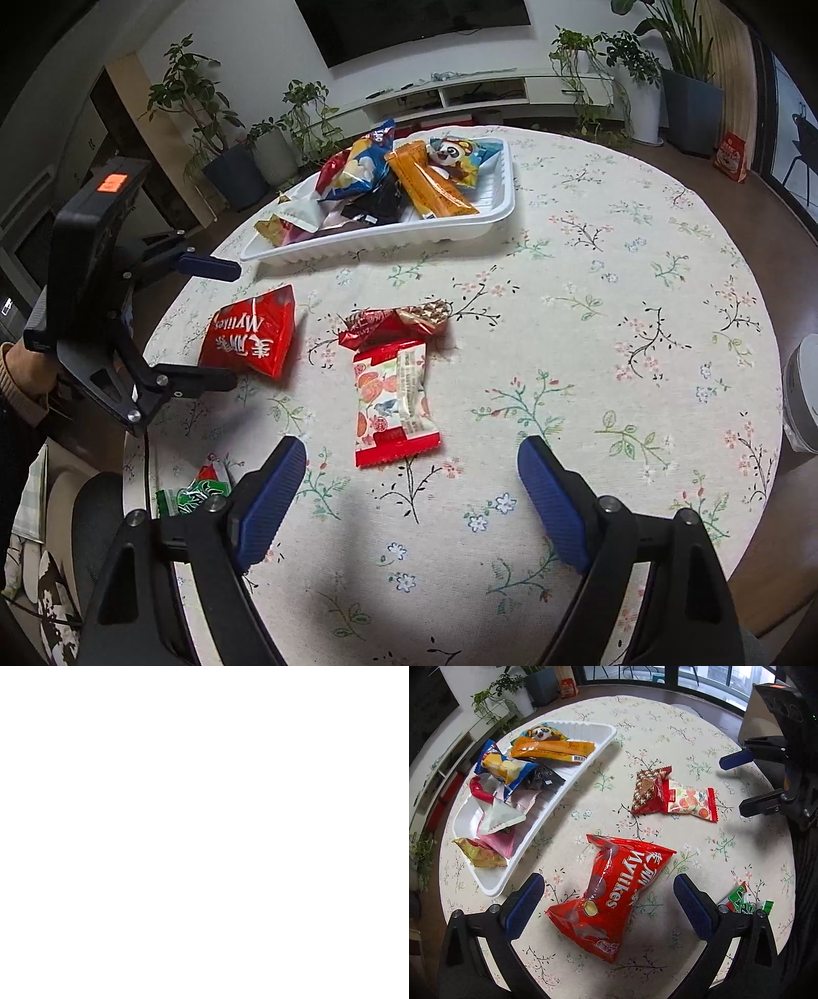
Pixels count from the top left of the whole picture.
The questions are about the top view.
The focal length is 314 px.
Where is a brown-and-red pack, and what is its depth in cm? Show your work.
Pixel: (399, 320)
Edge pixels: (338, 334), (448, 319)
Size in the image = √((448 - 338)² + (334 - 319)²) = 111 px
Actual size ≈ 6.0 cm
Distance from the camera = focal length · actual size / size in the image = 314 · 6.0 / 111 = 17.0 cm
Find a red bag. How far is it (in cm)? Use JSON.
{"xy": [251, 338], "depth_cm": 17.1}
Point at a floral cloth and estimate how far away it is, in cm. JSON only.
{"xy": [614, 308], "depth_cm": 14.8}
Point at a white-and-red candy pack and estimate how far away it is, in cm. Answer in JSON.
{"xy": [394, 405], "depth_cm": 14.0}
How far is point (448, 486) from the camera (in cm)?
12.6
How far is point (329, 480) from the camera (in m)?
0.14
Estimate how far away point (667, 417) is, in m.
0.11
